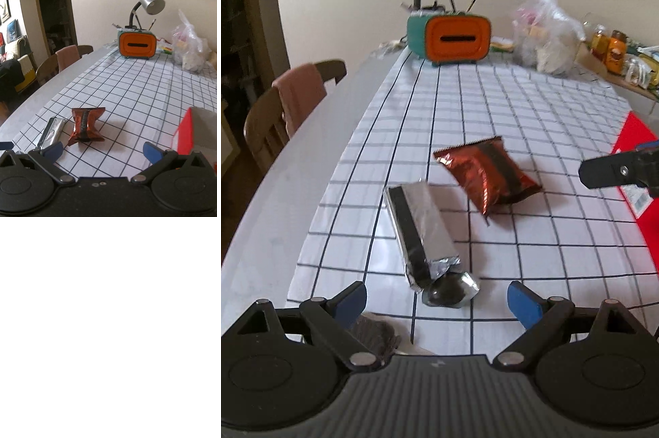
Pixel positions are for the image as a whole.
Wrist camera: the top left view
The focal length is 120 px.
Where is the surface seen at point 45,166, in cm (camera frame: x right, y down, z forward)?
(-3.5, 3.3, 5.8)

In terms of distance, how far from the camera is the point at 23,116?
1.157 ft

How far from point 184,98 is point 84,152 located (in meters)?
0.37

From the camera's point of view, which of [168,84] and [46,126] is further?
[168,84]

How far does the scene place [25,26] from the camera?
1.27 metres

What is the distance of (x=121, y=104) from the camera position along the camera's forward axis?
36.7 cm

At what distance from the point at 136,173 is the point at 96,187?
210 millimetres

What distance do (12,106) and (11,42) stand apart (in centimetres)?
114.2

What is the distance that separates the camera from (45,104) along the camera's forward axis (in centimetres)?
38.7

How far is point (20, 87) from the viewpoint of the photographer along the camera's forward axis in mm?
1488

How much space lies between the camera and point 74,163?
0.806 feet

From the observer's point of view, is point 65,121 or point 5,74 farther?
point 5,74

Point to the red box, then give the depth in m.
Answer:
(185, 133), 0.187 m

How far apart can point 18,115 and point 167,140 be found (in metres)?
0.48

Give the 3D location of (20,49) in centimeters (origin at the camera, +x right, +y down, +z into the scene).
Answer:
(-133.5, -93.7, 140.2)

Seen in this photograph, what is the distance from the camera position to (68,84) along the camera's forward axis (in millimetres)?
459

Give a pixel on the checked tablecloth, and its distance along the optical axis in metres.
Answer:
[139,93], 0.402 metres

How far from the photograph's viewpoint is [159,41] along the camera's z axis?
0.75 m

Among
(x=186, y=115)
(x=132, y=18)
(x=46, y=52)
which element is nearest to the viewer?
(x=186, y=115)
